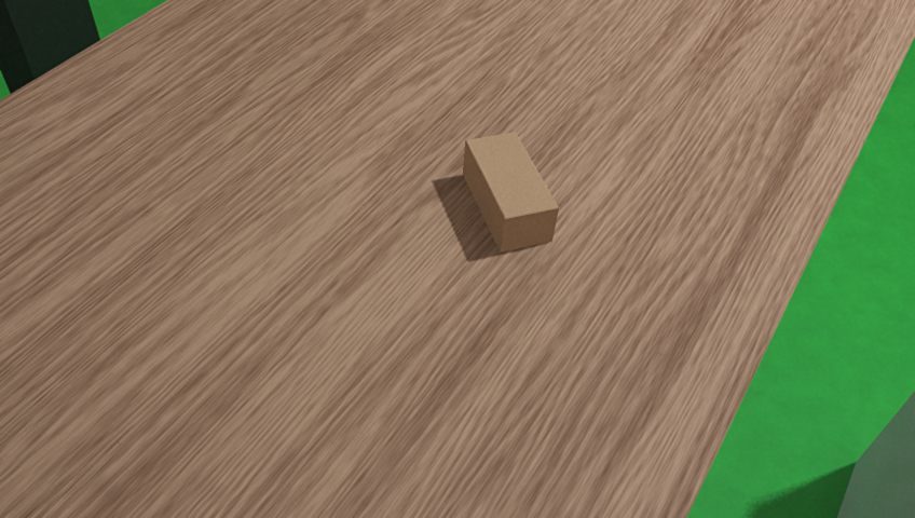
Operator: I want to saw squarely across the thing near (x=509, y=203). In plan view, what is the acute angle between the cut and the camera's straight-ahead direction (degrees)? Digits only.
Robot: 72
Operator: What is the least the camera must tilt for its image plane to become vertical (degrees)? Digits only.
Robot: 48
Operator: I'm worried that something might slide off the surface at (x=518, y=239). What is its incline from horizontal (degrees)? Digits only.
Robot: 90
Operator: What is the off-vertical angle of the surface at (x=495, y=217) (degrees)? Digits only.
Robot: 0
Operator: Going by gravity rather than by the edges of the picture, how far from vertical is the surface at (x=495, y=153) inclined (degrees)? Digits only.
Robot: 90
